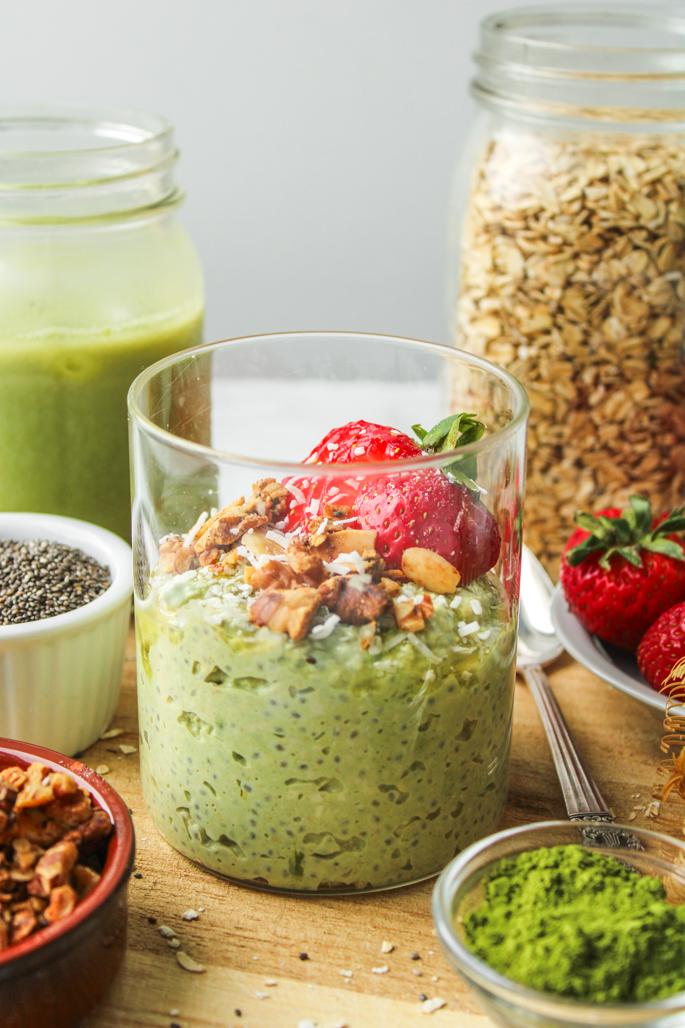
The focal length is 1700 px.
check: width of the clear glass tumbler < 10 cm?
A) No
B) Yes
Answer: B)
will need to grip the whole strawberry on top at (x=405, y=492), how wide is it
A) 5 cm
B) 3 cm
Answer: B)
which one is more distant the clear glass tumbler or the white plate
A) the clear glass tumbler
B) the white plate
Answer: B)
What depth does the camera see the whole strawberry on top at (x=405, y=492) at?
A) 212 cm
B) 33 cm
C) 114 cm
D) 61 cm
Answer: B)
